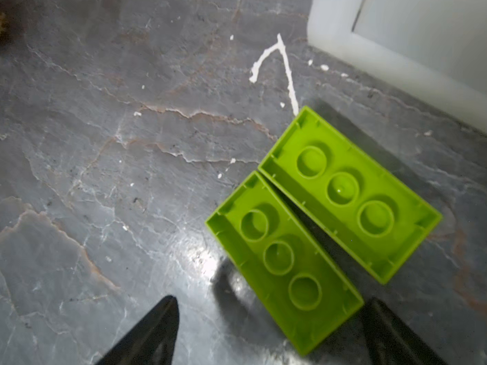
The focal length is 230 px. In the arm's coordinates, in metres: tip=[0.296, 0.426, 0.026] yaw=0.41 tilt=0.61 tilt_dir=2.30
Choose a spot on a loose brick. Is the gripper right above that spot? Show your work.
Loose brick: pixel (285, 265)
Spot straight below the gripper: (271, 307)
Error right in the image ≈ 0.005 m
Error up in the image ≈ 0.015 m
Image right, in the arm's axes = (cos(yaw), sin(yaw)) = (cos(0.41), sin(0.41)) = (0.917, 0.399)
Image up, in the arm's axes = (-sin(yaw), cos(yaw)) = (-0.399, 0.917)
Move = error right × image right + error up × image up = 0.005 × (0.917, 0.399) + 0.015 × (-0.399, 0.917) = (-0.001, 0.016) m
Target = tip + move = (0.296, 0.426) + (-0.001, 0.016) = (0.295, 0.442) m
Distance to move = √((-0.001)² + 0.016²) = 0.016 m
Lined up (within 0.02 m)? 0.016 < 0.02, so yes
